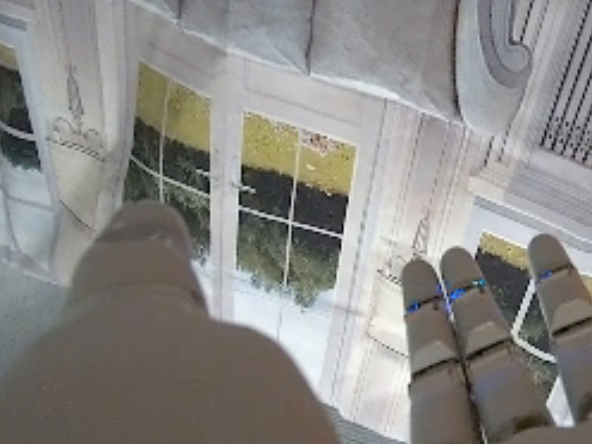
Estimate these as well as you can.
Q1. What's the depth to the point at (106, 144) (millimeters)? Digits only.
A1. 963

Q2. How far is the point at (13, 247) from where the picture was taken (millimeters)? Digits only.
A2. 1184

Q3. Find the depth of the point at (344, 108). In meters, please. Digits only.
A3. 0.706

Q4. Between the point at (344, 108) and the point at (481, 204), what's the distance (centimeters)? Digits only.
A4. 20.6

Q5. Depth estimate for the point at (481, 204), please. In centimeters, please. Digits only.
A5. 65.5

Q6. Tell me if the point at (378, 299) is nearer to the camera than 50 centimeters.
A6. No.

